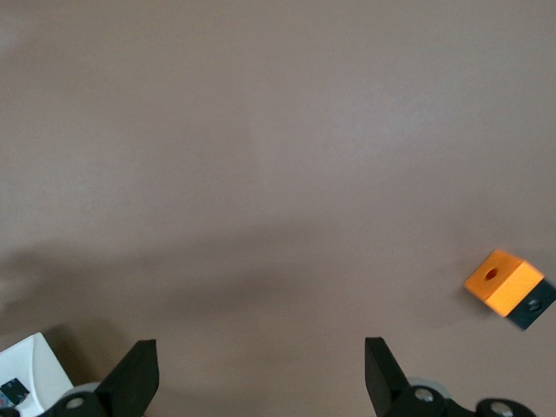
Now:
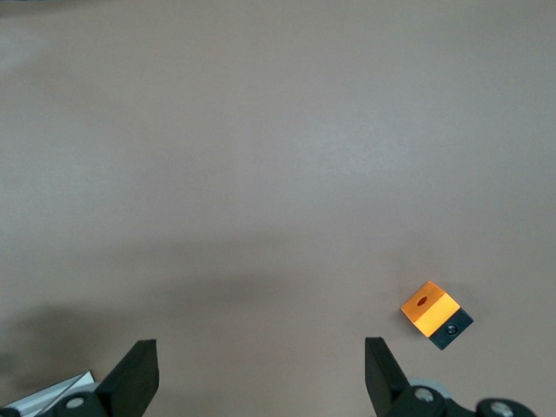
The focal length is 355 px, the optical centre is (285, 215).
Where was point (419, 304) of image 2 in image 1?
[488, 278]
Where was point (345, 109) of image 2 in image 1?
[377, 55]
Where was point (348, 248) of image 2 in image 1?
[394, 220]
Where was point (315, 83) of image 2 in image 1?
[338, 28]
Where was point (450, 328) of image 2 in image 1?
[532, 304]
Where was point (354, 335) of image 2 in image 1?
[408, 320]
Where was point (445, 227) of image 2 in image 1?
[512, 184]
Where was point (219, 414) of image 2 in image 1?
out of view
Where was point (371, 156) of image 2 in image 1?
[413, 108]
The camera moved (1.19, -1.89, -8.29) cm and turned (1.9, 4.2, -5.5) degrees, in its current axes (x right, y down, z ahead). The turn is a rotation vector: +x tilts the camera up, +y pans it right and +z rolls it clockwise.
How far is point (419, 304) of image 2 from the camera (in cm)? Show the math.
In image 1: (488, 278)
Lens distortion: small
Without the rotation = (488, 278) rotated by (-1.9, -4.2, 5.5) degrees = (449, 305)
Shift in x = 449 - 419 = 30 px
Pixels from centre = 449 - 285 = 164 px
Depth = (focal length · move right - pixels from centre · move ahead) / shift = (355 · 1.19 - 164 · (-8.29)) / 30 = (422.45 - (-1359.56)) / 30 = 1782.01 / 30 = 59.4 cm
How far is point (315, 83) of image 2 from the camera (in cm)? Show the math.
In image 1: (338, 28)
Lens distortion: small
Without the rotation = (338, 28) rotated by (-1.9, -4.2, 5.5) degrees = (328, 49)
Shift in y = 49 - 83 = -34 px
Pixels from centre = 49 - 215 = -166 px
Depth = (focal length · move down - pixels from centre · move ahead) / shift = (355 · (-1.89) - (-166) · (-8.29)) / (-34) = (-670.95 - 1376.14) / (-34) = -2047.09 / (-34) = 60.2 cm
